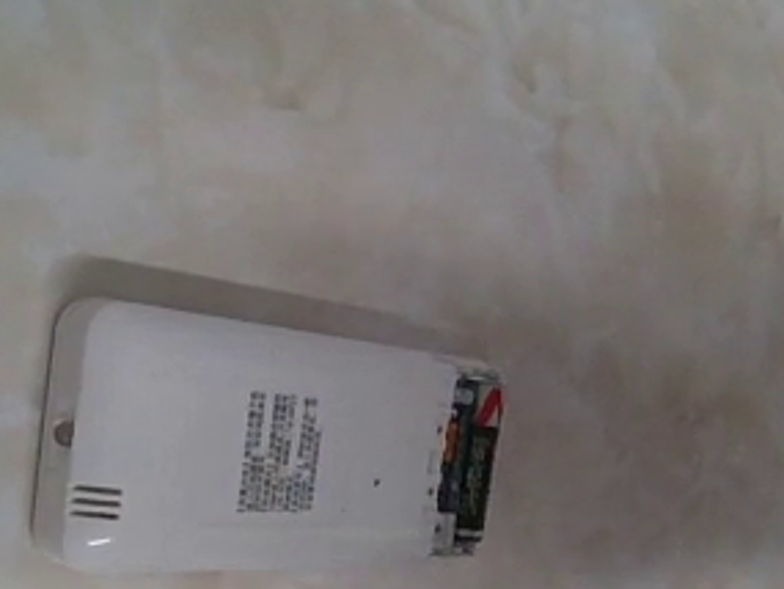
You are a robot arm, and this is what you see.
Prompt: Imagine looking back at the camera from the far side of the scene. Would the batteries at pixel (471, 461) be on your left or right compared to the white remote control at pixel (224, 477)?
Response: Left

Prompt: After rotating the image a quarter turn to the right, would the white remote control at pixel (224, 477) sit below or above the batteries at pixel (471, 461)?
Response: Above

